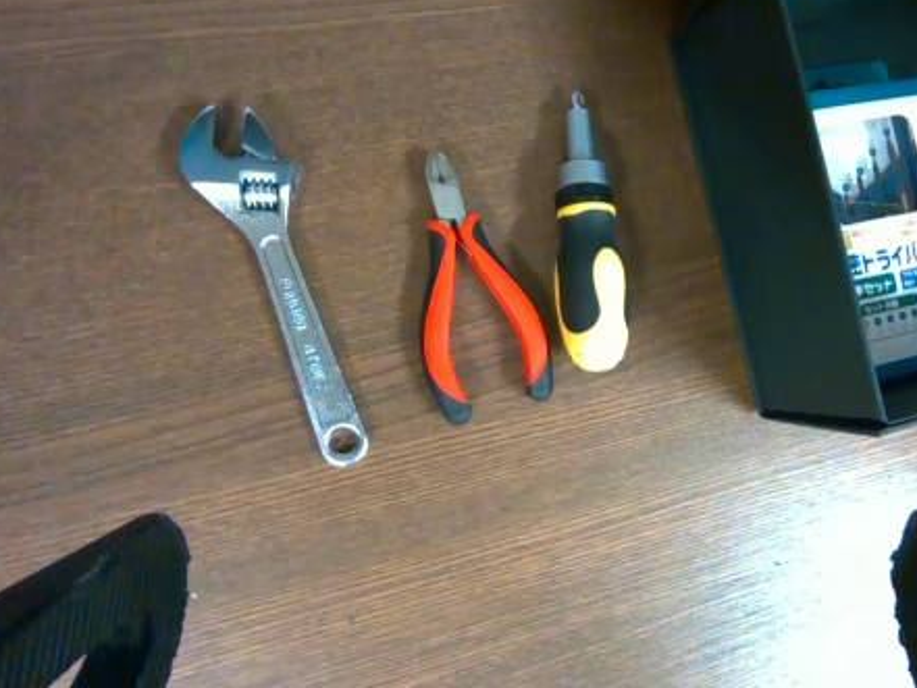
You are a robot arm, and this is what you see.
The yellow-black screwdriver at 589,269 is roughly 2.2 centimetres across.
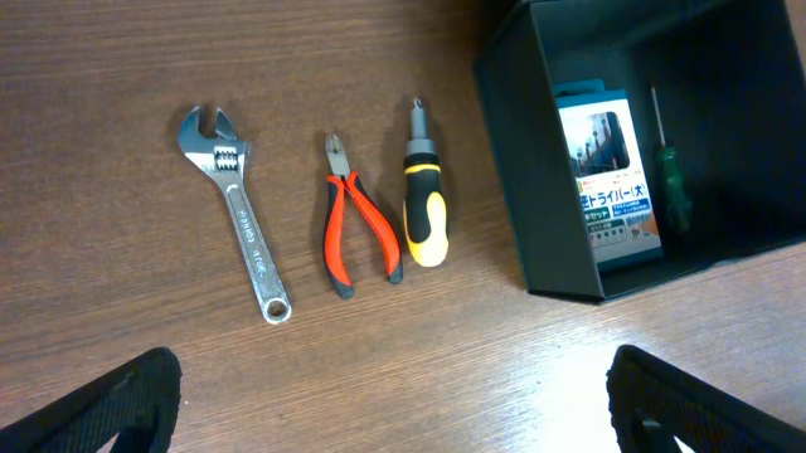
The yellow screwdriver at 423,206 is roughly 2.2 centimetres across.
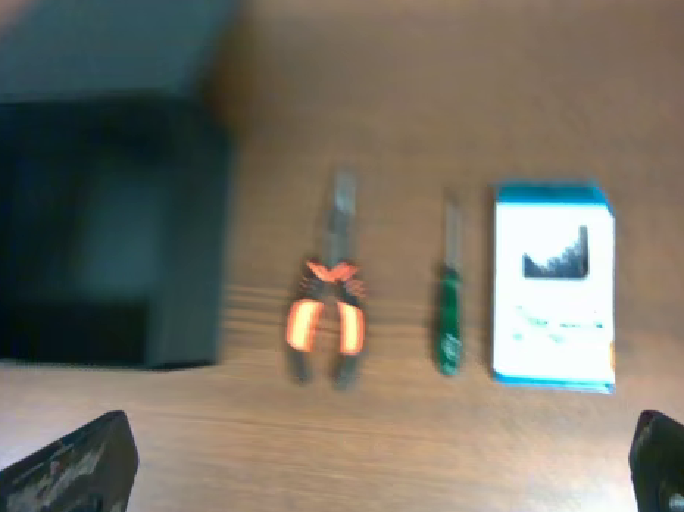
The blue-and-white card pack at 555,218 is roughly 8.0 centimetres across.
